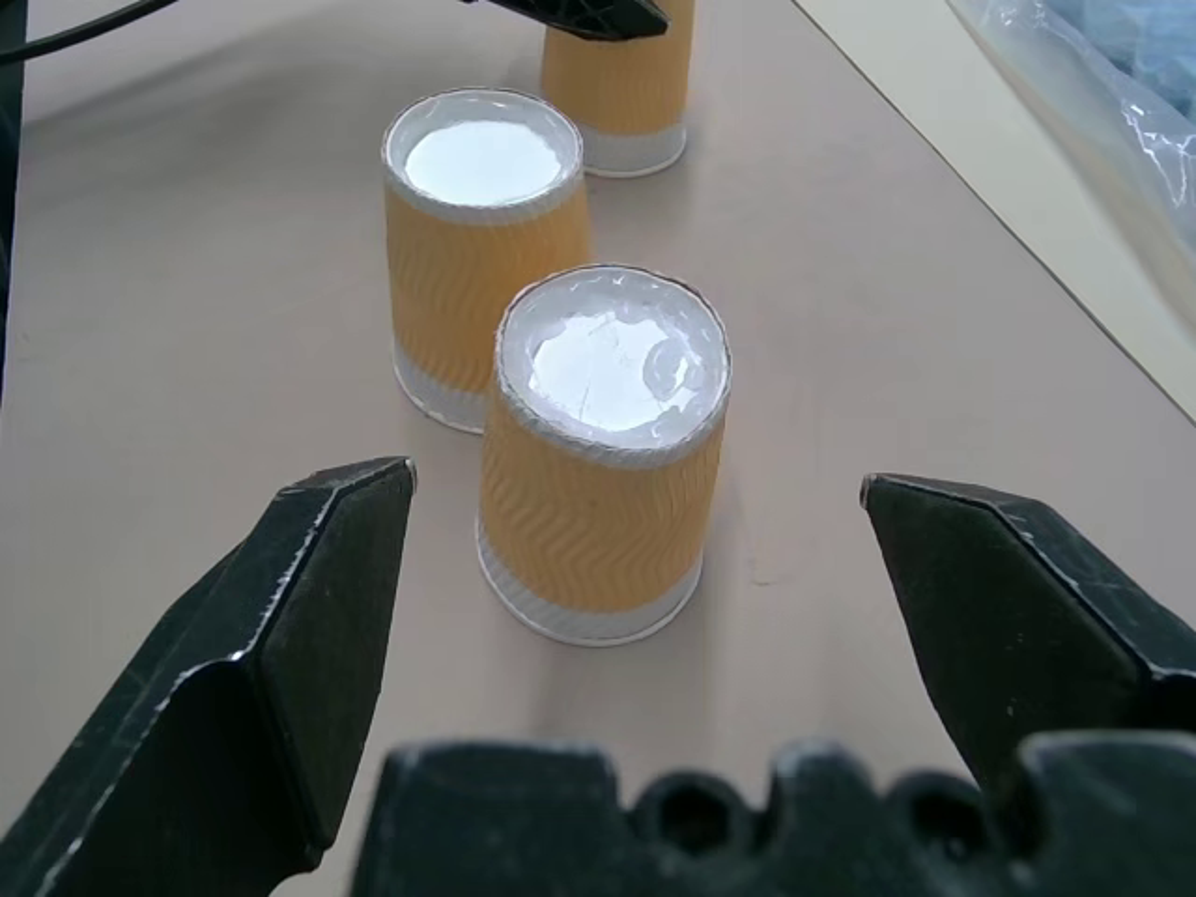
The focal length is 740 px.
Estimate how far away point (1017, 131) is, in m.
0.376
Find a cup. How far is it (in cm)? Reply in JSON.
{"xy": [488, 215], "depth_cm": 19.5}
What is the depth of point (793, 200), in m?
0.338
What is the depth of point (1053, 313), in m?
0.310
